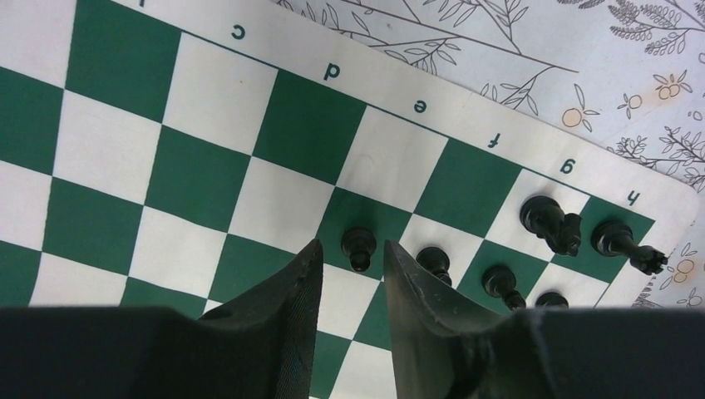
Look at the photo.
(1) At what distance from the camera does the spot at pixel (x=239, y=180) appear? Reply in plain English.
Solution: The depth of the spot at pixel (x=239, y=180) is 6.0in.
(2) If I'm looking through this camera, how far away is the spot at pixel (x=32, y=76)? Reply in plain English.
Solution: The distance from the camera to the spot at pixel (x=32, y=76) is 5.3in.
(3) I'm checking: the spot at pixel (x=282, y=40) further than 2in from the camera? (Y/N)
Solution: Y
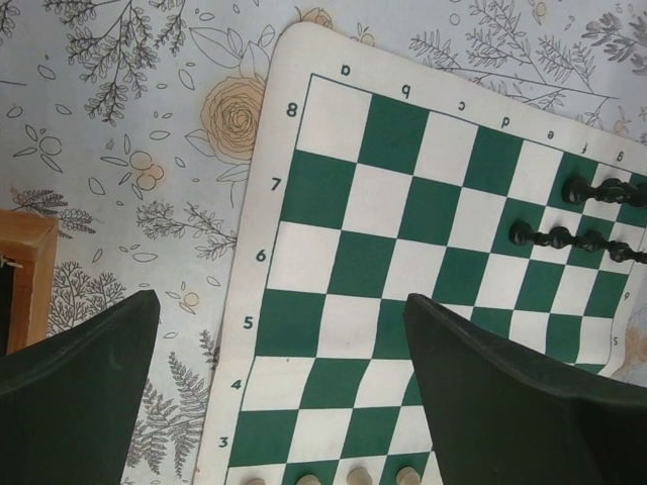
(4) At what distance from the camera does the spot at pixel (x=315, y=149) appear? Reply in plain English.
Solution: The depth of the spot at pixel (x=315, y=149) is 8.8in.
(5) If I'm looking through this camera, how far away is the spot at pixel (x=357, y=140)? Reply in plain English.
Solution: The distance from the camera to the spot at pixel (x=357, y=140) is 9.1in.
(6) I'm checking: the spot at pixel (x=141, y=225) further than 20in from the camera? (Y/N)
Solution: N
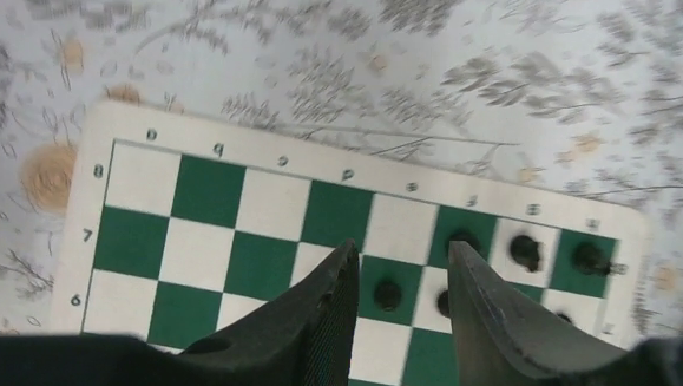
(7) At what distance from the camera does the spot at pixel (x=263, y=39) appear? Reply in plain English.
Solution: The depth of the spot at pixel (x=263, y=39) is 11.6in.
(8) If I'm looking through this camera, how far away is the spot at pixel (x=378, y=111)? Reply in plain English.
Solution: The distance from the camera to the spot at pixel (x=378, y=111) is 11.5in.
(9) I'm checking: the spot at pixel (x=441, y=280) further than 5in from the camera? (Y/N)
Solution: Y
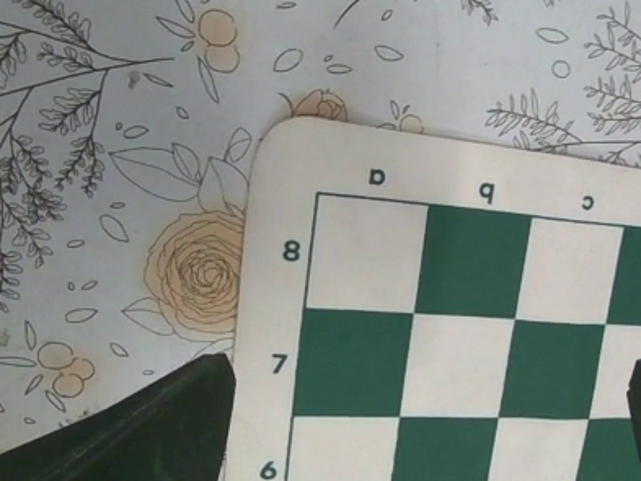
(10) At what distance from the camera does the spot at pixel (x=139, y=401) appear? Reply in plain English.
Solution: The depth of the spot at pixel (x=139, y=401) is 4.7in.
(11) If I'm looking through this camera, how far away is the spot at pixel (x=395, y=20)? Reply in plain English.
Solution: The distance from the camera to the spot at pixel (x=395, y=20) is 8.6in.
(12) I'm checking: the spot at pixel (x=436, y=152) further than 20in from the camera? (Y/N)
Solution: N
